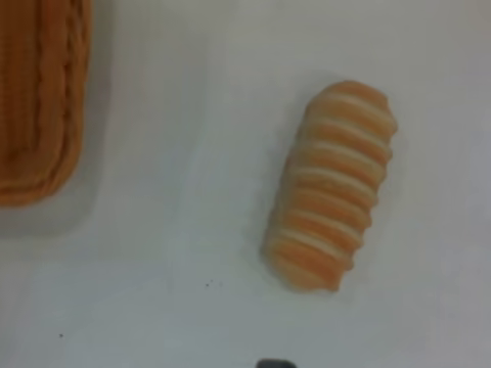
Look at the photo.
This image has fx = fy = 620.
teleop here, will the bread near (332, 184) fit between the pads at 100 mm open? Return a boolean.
True

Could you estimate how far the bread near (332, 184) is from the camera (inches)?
15.5 in

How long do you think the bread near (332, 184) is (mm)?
146 mm

